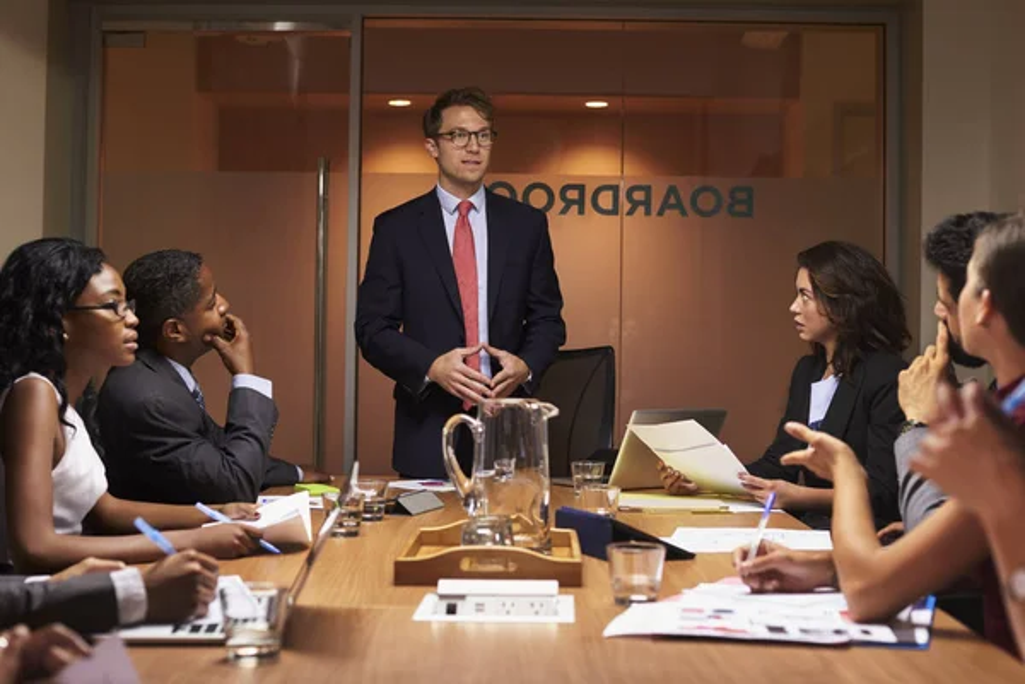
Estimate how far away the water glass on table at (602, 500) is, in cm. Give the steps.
Edges: (578, 500), (619, 500)
Real size ~ 8.8 cm
Size in pixels = 619 - 578 = 41 px
Focal length ~ 1270 px
Depth = focal length * real size / size in pixels = 1270 * 8.8 / 41 = 272.6 cm
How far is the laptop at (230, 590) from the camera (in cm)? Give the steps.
Edges: (119, 636), (335, 516)
Real size ~ 31.0 cm
Size in pixels = sqrt((335 - 119)**2 + (636 - 516)**2) = 247 px
Depth = focal length * real size / size in pixels = 1270 * 31.0 / 247 = 159.4 cm
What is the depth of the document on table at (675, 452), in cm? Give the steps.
Edges: (616, 459), (745, 468)
Real size ~ 31.3 cm
Size in pixels = sqrt((745 - 616)**2 + (468 - 459)**2) = 129 px
Depth = focal length * real size / size in pixels = 1270 * 31.3 / 129 = 308.1 cm
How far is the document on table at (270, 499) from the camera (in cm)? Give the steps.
Edges: (258, 498), (324, 502)
Real size ~ 15.1 cm
Size in pixels = sqrt((324 - 258)**2 + (502 - 498)**2) = 66 px
Depth = focal length * real size / size in pixels = 1270 * 15.1 / 66 = 290.6 cm
